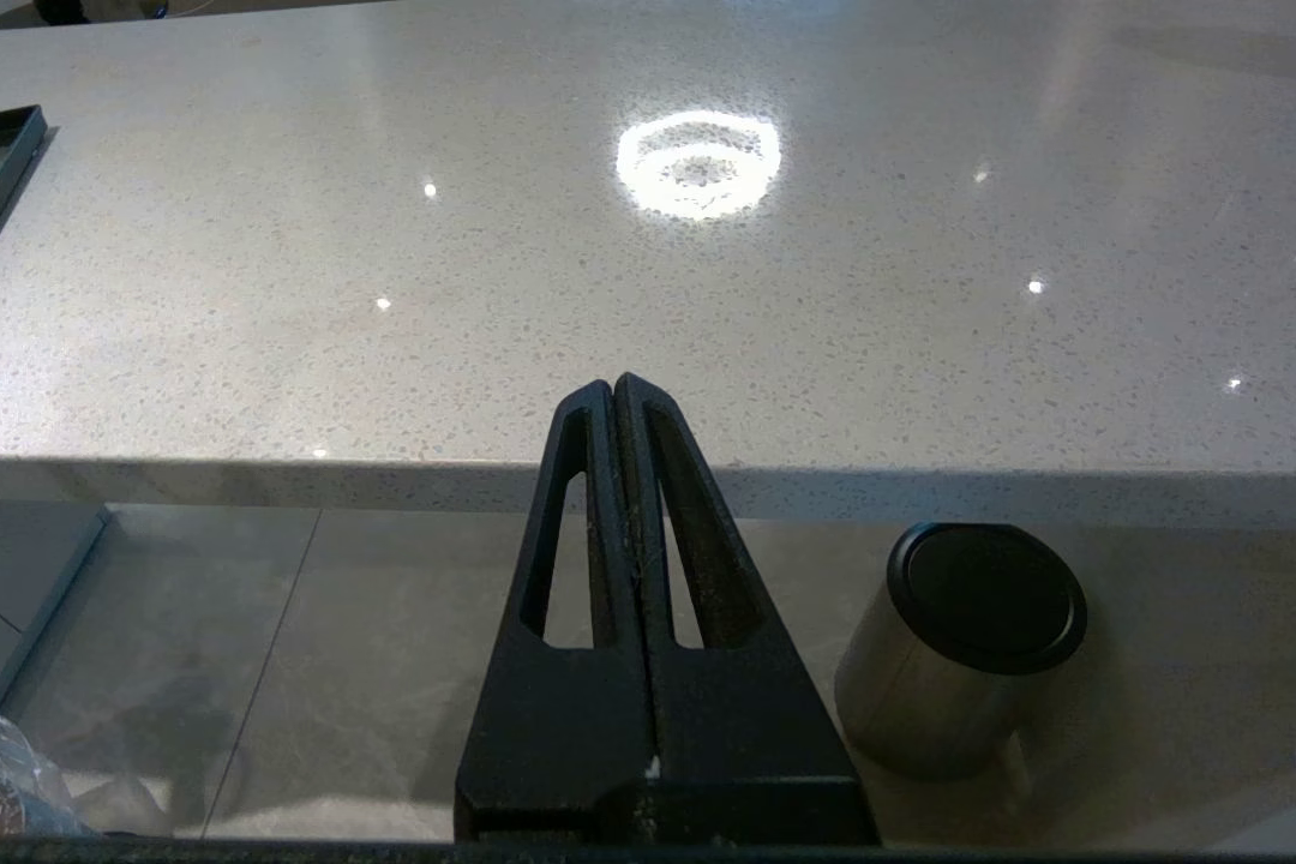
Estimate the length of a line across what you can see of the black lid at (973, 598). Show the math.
Real span ≈ 20.1 cm
Endpoints: (891, 596), (1085, 601)
Apparent span = sqrt((1085 - 891)^2 + (601 - 596)^2) = 194 px
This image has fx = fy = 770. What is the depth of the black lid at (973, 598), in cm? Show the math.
Distance from the camera = focal length * real span / apparent span = 770 * 20.1 / 194 = 79.8 cm
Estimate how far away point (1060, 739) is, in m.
0.930
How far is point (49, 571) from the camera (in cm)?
118.2
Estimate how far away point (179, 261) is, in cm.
47.8
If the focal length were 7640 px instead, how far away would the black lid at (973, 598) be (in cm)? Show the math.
Distance from the camera = focal length * real span / apparent span = 7640 * 20.1 / 194 = 791.6 cm
